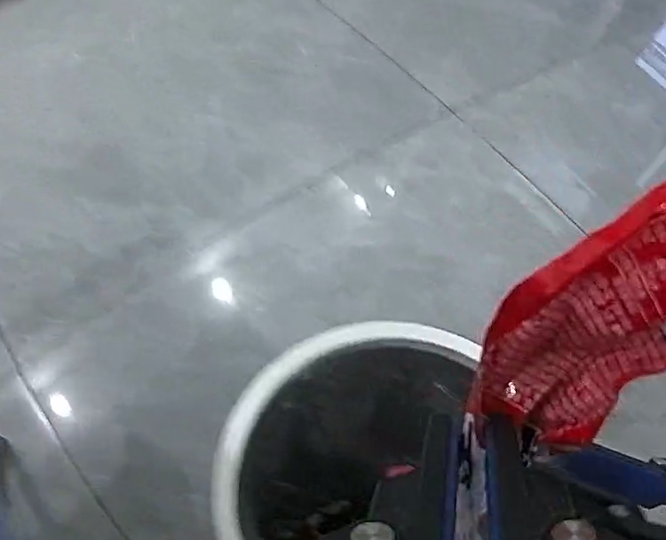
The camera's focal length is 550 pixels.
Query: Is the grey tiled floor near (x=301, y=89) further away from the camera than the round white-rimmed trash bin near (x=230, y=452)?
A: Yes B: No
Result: A
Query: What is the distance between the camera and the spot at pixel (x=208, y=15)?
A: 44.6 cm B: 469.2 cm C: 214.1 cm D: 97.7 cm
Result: D
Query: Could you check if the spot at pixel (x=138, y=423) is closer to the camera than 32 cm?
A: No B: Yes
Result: A
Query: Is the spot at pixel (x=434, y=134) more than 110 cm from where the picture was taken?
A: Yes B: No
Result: B
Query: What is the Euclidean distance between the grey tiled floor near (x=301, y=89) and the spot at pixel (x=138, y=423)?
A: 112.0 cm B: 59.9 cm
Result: B
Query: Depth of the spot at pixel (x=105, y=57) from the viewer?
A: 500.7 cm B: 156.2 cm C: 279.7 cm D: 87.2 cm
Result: D
